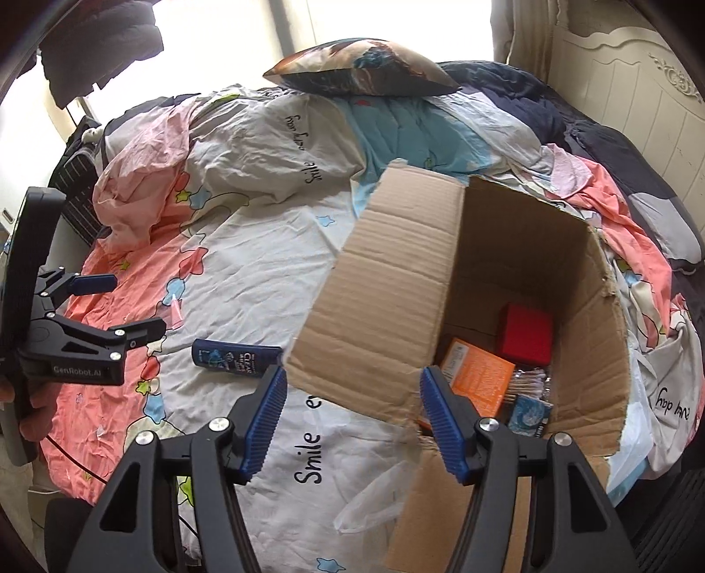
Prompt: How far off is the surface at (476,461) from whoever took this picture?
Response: 2.5 inches from the camera.

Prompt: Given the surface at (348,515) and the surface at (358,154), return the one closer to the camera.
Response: The surface at (348,515) is nearer.

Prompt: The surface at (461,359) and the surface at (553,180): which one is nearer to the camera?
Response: It looks like the surface at (461,359) is nearer.

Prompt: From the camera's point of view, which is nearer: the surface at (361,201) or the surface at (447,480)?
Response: Looks like the surface at (447,480).

